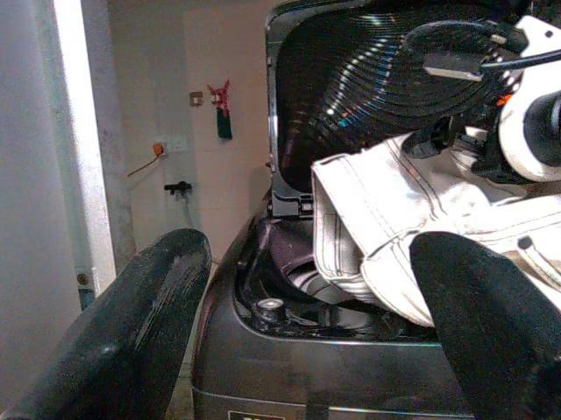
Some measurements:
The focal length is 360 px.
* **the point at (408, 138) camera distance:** 12.5 in
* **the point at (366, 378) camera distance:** 10.8 in
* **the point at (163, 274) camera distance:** 2.9 in
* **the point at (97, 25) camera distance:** 9.6 in
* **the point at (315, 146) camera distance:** 23.5 in
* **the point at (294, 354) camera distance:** 11.1 in
